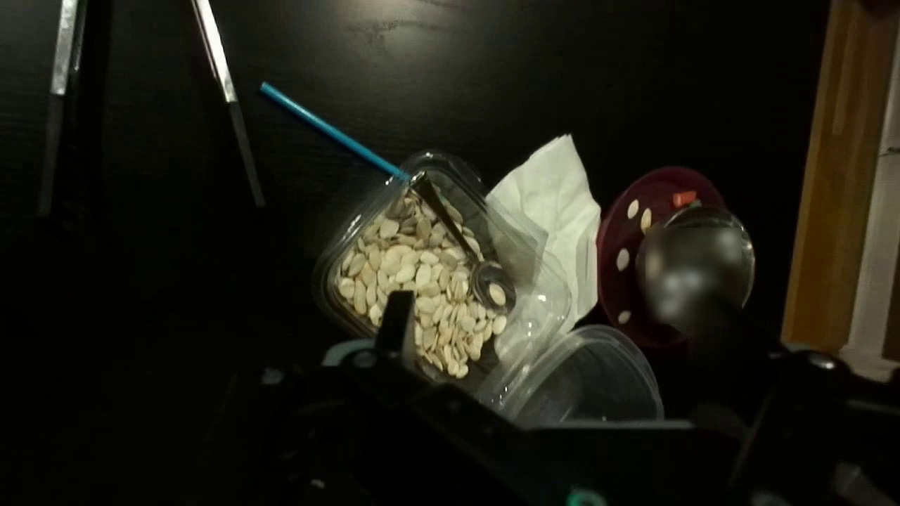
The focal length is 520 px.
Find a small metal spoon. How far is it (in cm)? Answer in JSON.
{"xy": [492, 280], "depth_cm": 43.7}
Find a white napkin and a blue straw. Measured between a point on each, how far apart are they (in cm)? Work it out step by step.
White napkin: pixel (542, 190), depth ≈ 46.8 cm
Blue straw: pixel (270, 92), depth ≈ 36.6 cm
Offset in the image plane ≈ 21.8 cm
Depth offset = 46.8 - 36.6 = 10.2 cm
Straight-line distance = sqrt(offset in the image plane^2 + depth offset^2) = sqrt(21.8^2 + 10.2^2) = 24.1 cm
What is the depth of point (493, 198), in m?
0.445
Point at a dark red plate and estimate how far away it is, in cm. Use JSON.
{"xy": [670, 180], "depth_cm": 52.8}
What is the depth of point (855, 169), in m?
1.857
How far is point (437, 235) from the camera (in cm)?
41.0
